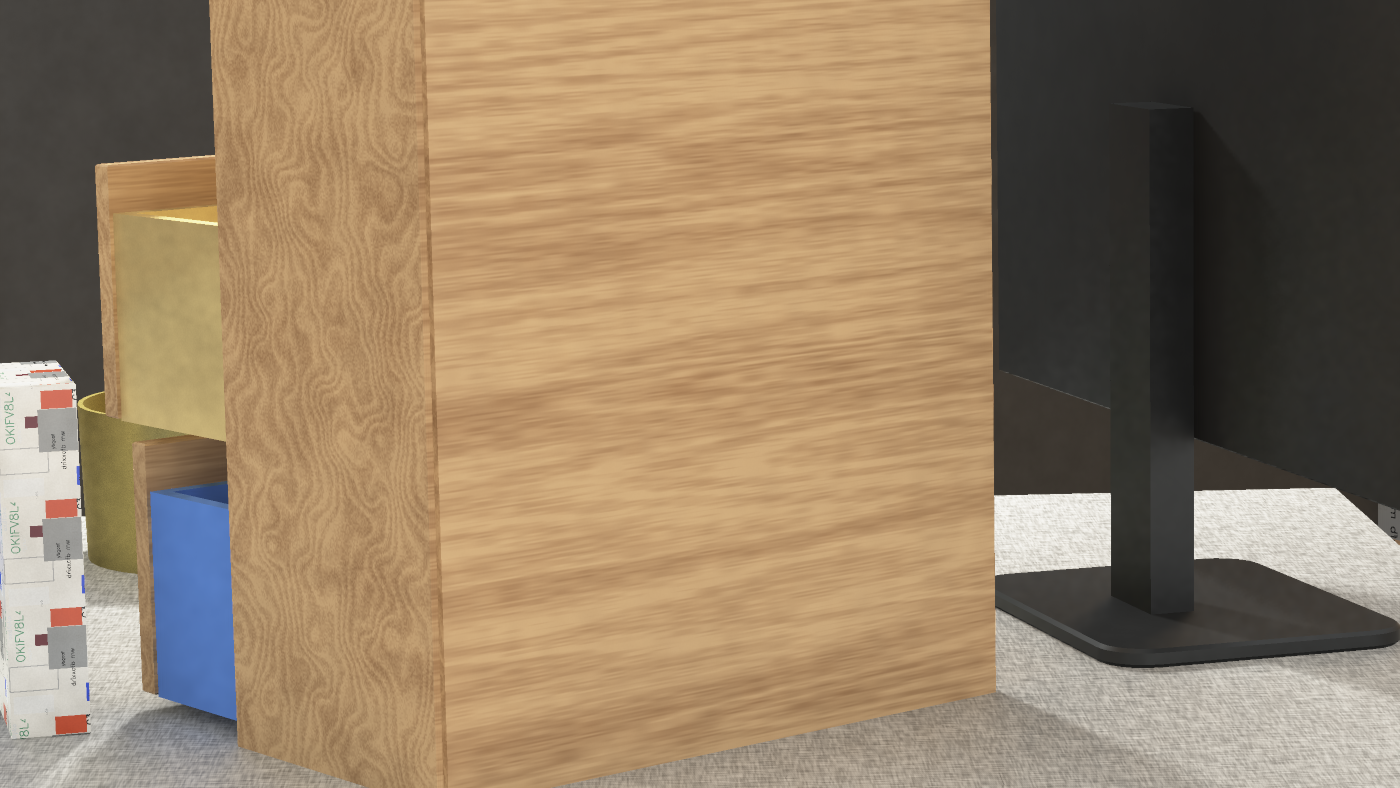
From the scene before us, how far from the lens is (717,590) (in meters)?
1.744

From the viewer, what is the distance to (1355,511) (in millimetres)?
2351

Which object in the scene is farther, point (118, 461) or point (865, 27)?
point (118, 461)

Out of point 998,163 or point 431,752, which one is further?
point 998,163

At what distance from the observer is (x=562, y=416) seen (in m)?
1.676

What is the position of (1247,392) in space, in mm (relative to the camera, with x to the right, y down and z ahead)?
(282, -1, 1926)

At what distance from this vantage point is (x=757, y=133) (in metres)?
1.732

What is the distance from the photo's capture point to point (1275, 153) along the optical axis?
1877 mm

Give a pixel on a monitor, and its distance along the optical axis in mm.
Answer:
(1203, 292), 1972 mm

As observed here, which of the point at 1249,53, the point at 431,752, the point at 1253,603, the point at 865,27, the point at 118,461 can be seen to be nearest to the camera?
the point at 431,752

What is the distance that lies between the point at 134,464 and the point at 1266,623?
0.597 meters

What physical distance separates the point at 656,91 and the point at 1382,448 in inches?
15.43

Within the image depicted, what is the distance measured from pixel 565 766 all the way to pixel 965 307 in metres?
0.313

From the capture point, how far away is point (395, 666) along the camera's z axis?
1672mm

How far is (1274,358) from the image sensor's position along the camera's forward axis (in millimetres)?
1892

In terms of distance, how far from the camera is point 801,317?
5.777 feet

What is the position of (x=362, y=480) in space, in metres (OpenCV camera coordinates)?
(-0.151, 0.039, 1.677)

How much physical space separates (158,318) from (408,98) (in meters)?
0.265
